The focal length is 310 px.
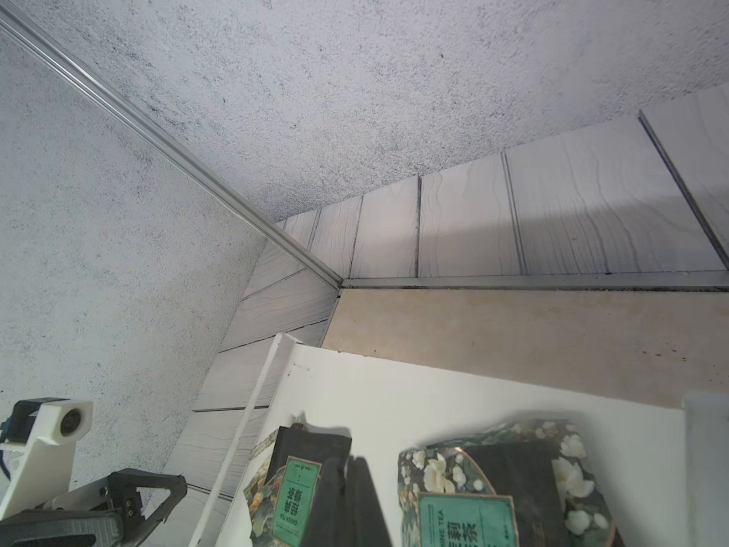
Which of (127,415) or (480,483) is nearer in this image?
(480,483)

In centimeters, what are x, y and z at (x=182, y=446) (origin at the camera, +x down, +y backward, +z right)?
(34.3, -60.8, -38.7)

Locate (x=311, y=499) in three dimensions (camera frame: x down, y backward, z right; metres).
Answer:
(0.148, -0.205, -0.038)

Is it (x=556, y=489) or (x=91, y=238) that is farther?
(x=91, y=238)

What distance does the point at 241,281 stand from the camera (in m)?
0.72

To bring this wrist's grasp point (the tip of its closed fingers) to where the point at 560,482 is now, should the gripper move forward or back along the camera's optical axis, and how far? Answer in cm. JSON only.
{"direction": "forward", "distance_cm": 5.1}

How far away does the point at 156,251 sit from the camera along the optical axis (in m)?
0.59

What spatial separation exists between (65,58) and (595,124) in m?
0.76

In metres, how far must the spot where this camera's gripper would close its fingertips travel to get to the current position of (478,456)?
0.10

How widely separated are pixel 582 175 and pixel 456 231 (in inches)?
7.49

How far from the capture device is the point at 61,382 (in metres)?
0.47

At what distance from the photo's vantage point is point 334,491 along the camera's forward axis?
0.243 ft

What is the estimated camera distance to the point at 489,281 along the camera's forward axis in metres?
0.59

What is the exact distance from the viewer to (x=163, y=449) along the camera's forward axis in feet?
1.91

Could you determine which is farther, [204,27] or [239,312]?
[239,312]

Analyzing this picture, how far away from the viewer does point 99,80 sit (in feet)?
1.69

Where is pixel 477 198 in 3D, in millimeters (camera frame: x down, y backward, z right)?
(-102, -473, 166)

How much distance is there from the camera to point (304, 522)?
0.20 m

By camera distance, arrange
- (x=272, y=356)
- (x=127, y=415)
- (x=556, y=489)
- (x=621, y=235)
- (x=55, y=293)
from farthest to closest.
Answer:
(x=127, y=415)
(x=55, y=293)
(x=621, y=235)
(x=272, y=356)
(x=556, y=489)

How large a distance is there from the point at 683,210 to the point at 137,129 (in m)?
0.82

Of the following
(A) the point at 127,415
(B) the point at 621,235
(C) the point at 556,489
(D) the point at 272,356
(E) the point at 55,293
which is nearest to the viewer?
(C) the point at 556,489

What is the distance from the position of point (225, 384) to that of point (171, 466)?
0.18m

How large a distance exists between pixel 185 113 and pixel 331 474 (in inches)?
24.50

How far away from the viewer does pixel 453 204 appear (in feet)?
1.65

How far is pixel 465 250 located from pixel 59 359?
717 millimetres

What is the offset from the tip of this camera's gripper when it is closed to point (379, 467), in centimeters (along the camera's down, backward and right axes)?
(6.4, -10.6, 1.5)

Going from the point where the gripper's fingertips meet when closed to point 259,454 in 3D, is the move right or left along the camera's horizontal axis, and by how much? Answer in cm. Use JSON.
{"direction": "left", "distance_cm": 9.2}
